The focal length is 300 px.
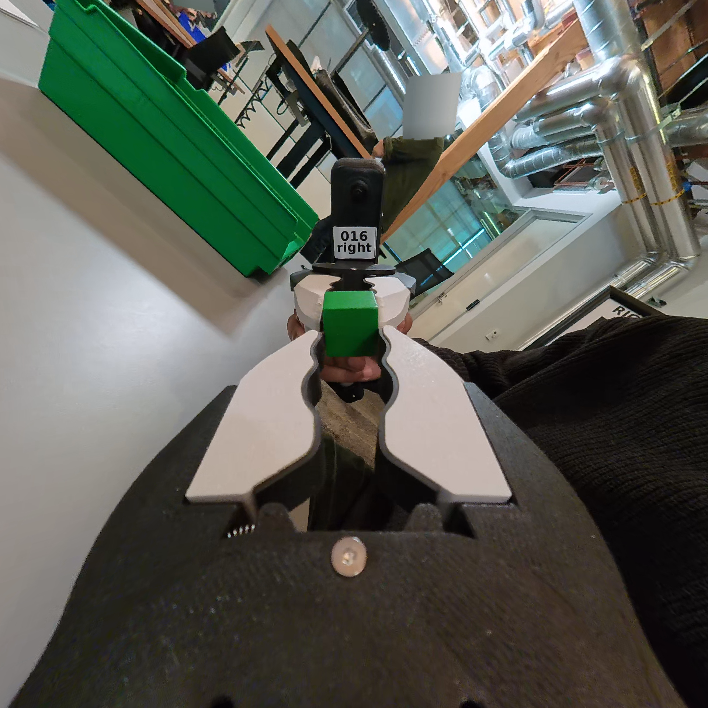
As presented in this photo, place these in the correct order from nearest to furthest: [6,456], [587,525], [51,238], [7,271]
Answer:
1. [587,525]
2. [6,456]
3. [7,271]
4. [51,238]

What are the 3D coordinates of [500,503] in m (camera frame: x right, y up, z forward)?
(0.030, -0.031, 0.062)

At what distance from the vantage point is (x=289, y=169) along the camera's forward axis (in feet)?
5.19

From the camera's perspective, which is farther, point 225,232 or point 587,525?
point 225,232

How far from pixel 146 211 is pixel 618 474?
19.12 inches

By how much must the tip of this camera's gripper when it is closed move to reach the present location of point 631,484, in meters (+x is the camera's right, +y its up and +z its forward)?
(0.199, -0.103, 0.069)

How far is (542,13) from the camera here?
2098 mm

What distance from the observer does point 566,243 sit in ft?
9.14

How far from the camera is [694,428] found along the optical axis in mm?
221

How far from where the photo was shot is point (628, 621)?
1.79 inches

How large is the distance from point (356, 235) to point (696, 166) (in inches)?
147.59

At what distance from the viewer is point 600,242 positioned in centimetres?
277.0

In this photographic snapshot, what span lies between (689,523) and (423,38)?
5.71 metres

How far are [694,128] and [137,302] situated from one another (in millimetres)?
3120

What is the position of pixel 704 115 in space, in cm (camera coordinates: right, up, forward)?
(212.0, 144.0, 179.7)

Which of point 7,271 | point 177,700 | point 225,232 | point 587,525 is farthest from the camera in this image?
point 225,232

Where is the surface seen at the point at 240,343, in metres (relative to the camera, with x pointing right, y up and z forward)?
(-0.108, 0.010, 0.284)

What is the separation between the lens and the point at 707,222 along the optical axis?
8.199 ft

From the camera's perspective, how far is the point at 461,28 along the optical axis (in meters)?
3.46

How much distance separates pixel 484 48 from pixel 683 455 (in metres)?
4.48

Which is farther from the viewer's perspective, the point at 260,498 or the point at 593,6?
the point at 593,6

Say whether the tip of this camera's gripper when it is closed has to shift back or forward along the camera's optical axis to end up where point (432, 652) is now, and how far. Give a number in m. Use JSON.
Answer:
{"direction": "back", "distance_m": 0.104}

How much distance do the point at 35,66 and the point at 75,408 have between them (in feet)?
1.46

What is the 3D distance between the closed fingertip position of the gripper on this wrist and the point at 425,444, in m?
0.08

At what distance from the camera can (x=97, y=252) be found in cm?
22.1

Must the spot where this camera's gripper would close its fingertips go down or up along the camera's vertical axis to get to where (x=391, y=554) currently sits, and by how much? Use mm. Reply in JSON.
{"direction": "down", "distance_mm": 44}
